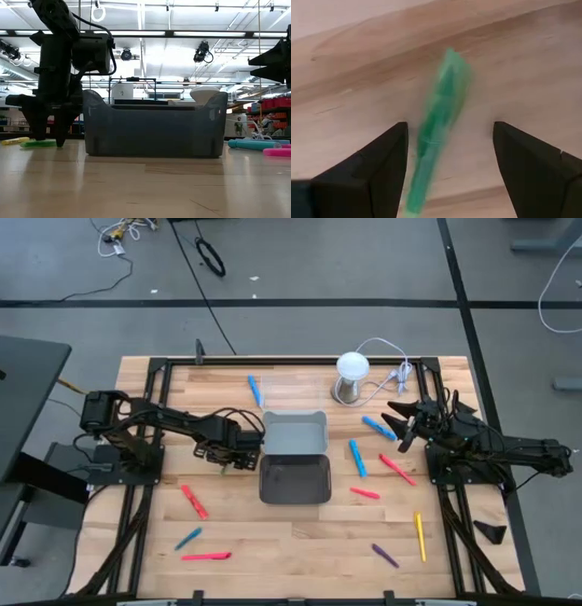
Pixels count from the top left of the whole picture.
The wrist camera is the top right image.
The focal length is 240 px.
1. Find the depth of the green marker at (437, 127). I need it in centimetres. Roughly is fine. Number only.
11
